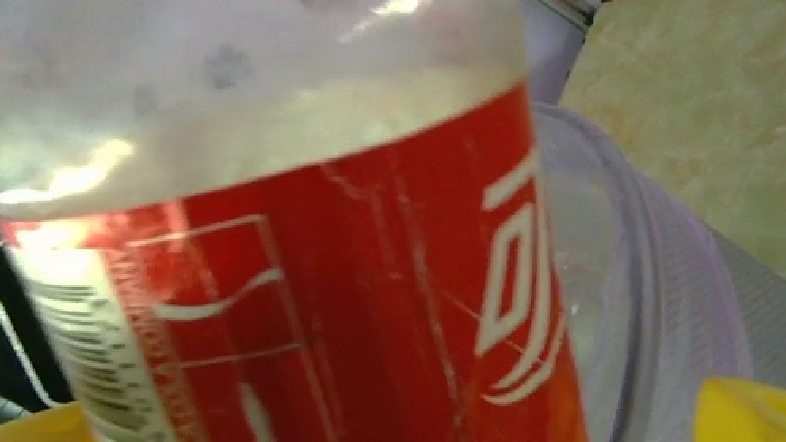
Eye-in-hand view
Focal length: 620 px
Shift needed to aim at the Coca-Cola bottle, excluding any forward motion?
left: 29 mm, up: 51 mm
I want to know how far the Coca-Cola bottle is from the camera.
60 mm
